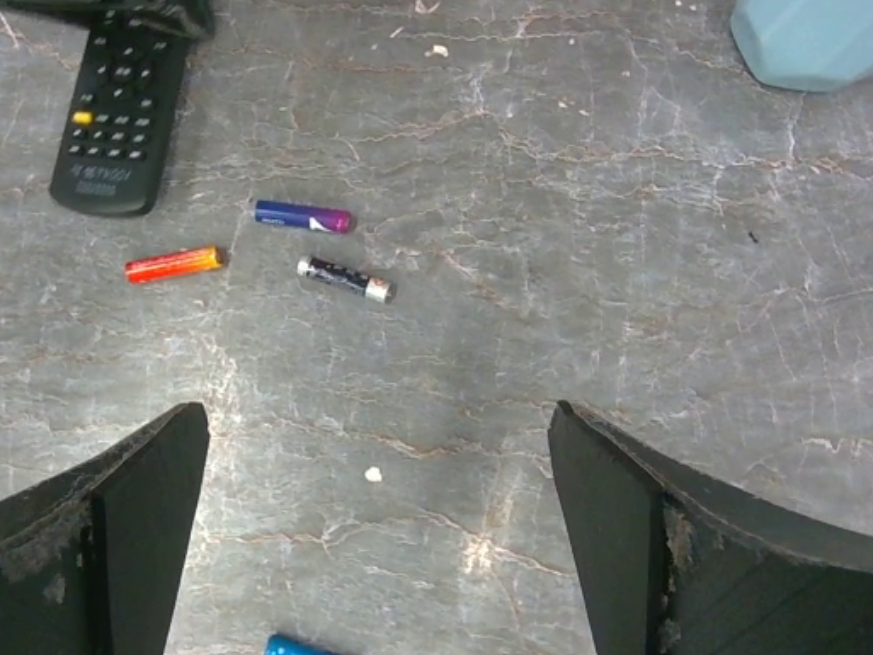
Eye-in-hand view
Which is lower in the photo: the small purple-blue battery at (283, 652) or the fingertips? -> the small purple-blue battery at (283, 652)
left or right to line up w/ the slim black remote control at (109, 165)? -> left
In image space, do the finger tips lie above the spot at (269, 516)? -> yes
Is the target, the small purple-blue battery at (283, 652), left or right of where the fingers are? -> left
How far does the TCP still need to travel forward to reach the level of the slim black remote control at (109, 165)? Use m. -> 0.166
